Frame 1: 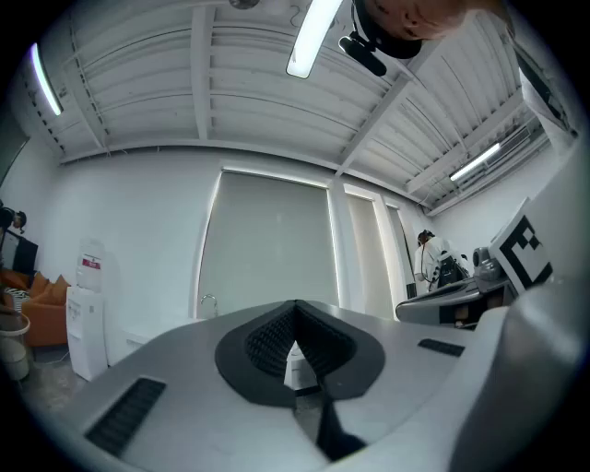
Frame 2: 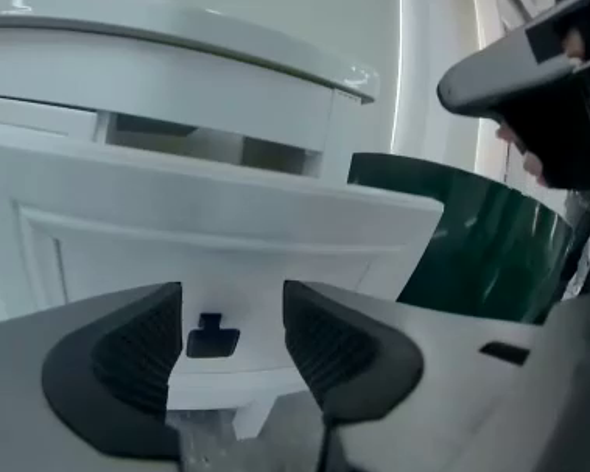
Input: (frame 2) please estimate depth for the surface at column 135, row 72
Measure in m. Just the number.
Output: 0.2
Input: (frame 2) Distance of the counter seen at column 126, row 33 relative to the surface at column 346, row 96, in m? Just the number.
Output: 0.3
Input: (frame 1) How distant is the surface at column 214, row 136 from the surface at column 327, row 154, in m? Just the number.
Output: 1.6
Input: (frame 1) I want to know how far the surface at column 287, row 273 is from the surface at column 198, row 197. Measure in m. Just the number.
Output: 1.2
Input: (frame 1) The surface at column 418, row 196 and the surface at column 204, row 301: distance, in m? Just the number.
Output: 4.2
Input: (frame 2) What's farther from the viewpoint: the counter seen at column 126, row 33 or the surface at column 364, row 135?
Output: surface at column 364, row 135
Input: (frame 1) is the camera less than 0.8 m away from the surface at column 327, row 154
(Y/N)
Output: N
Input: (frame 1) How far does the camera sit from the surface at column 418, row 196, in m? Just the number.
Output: 2.5
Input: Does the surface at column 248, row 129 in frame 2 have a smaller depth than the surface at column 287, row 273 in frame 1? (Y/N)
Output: Y
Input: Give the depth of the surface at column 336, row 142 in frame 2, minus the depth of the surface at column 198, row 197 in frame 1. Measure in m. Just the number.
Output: -0.9
